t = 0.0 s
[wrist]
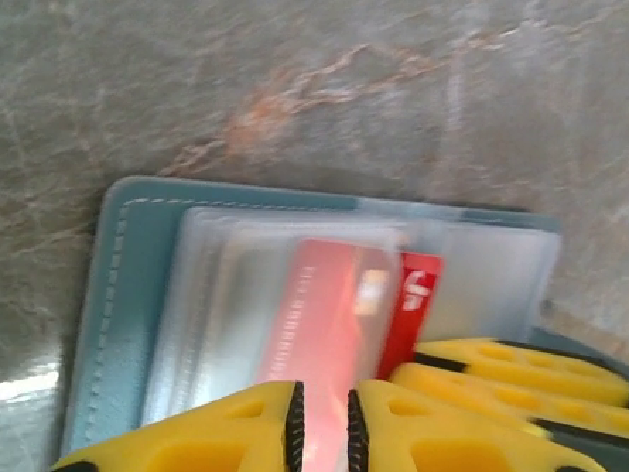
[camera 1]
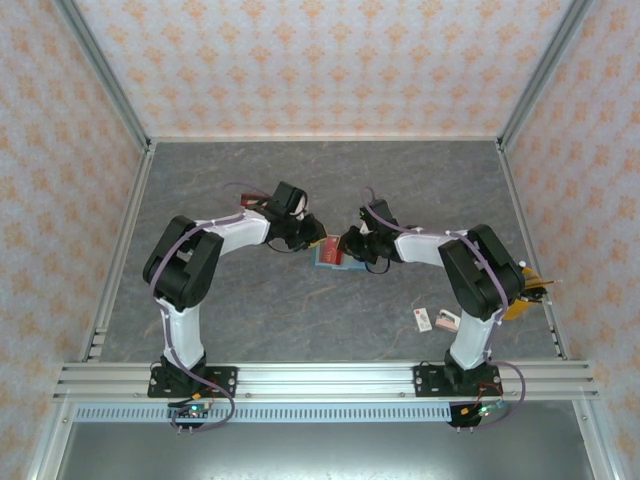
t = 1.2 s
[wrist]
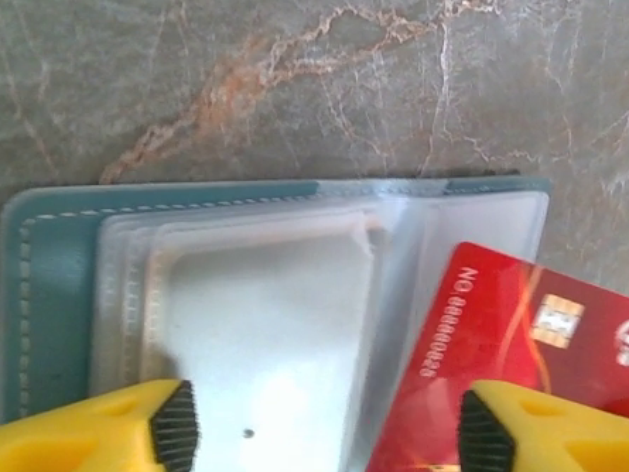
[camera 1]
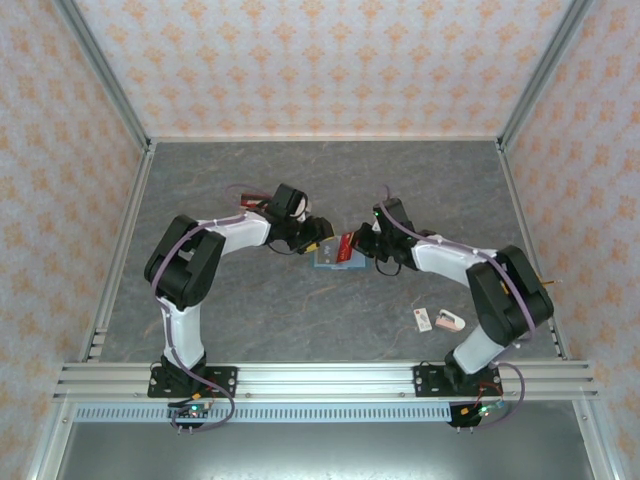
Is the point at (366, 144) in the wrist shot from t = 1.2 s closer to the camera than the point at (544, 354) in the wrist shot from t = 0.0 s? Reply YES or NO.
YES.
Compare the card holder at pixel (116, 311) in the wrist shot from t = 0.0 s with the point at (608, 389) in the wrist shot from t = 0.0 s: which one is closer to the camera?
The card holder at pixel (116, 311) in the wrist shot from t = 0.0 s.
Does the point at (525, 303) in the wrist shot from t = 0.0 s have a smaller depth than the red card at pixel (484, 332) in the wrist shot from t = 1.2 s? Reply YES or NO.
NO.
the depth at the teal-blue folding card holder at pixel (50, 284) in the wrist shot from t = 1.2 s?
3 inches.
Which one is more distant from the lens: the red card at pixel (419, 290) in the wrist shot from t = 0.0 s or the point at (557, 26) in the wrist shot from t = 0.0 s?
The point at (557, 26) in the wrist shot from t = 0.0 s.
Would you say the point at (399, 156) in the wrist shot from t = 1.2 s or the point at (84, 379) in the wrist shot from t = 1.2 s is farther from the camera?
The point at (399, 156) in the wrist shot from t = 1.2 s.
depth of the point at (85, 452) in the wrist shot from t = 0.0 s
3 inches.
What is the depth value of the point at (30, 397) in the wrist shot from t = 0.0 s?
4 inches.
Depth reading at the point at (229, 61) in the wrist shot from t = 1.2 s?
4 inches.
